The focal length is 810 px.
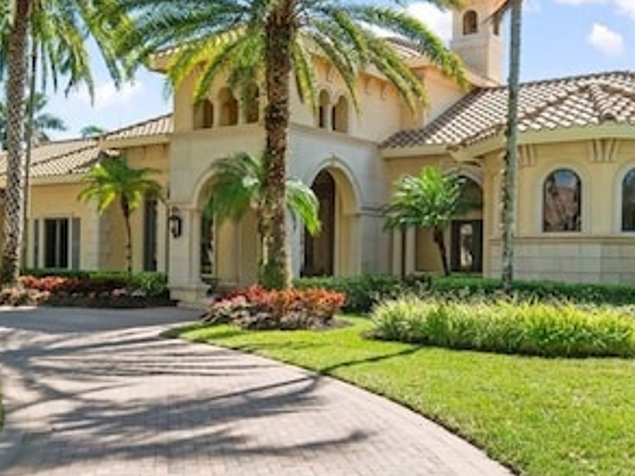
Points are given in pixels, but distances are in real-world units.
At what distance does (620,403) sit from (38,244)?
94.3ft

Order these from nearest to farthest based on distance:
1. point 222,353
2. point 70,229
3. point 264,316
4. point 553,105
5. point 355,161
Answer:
point 222,353, point 264,316, point 553,105, point 355,161, point 70,229

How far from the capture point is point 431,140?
26647 mm

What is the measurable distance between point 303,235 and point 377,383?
55.6 ft

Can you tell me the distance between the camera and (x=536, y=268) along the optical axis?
68.9 feet

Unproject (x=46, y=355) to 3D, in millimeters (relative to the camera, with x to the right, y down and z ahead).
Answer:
(-4787, 2075, 14115)

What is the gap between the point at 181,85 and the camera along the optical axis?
26.7 metres

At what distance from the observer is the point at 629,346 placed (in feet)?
46.4

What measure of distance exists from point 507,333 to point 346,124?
1358cm

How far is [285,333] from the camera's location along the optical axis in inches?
668

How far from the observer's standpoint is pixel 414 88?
2153 centimetres

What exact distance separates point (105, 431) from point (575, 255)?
14.9 metres

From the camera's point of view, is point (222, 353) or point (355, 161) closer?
point (222, 353)

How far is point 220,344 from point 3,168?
29.1 m

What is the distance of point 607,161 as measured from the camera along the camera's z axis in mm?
20265

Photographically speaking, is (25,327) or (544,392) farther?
(25,327)

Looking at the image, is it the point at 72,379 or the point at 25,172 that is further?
the point at 25,172

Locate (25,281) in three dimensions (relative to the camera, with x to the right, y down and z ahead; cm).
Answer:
(-965, 144, 2638)

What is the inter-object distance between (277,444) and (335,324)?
35.1 ft

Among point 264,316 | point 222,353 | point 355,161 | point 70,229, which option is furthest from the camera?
point 70,229

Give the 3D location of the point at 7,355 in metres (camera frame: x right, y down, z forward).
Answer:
(-5.44, 2.06, 14.00)

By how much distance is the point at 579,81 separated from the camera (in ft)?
90.5

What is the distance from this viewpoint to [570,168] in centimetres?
2079
